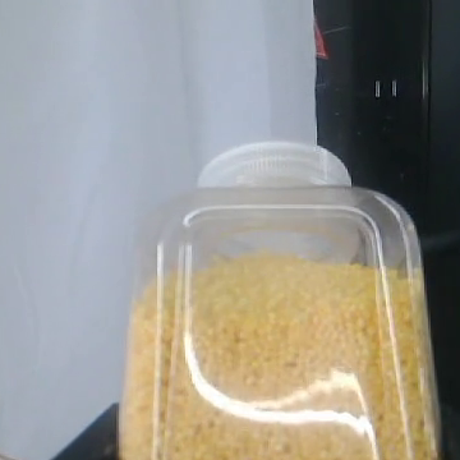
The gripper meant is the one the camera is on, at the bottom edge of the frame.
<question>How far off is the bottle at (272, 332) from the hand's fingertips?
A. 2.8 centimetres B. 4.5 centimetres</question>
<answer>A</answer>
